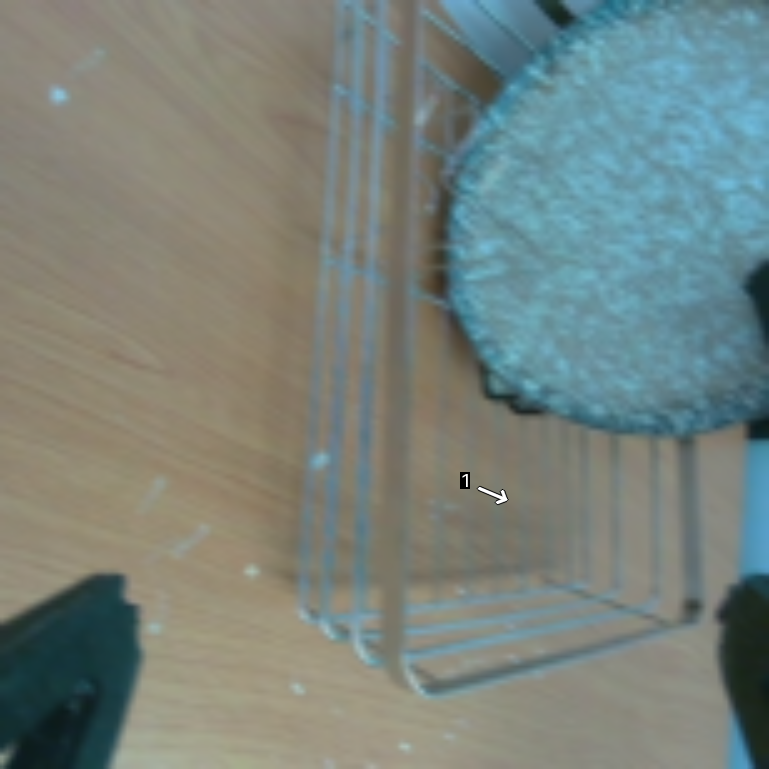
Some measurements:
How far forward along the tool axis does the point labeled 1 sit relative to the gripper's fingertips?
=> Roughly 33.1 centimetres.
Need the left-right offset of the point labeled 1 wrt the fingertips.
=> Right by 6.0 centimetres.
